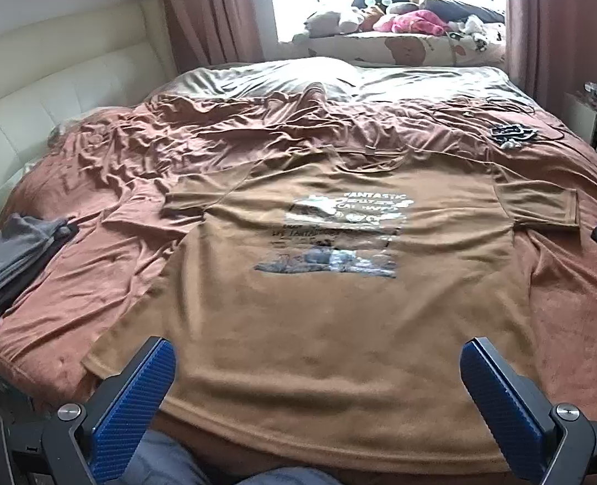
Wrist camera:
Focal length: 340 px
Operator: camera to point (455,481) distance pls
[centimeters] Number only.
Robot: 21.8
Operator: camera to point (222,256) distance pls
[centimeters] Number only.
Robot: 49.3
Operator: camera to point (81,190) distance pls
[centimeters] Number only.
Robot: 79.3
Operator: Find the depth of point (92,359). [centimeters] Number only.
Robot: 35.3
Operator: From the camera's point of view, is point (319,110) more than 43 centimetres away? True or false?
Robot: True
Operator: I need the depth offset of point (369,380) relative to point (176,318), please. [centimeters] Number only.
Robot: -9.8
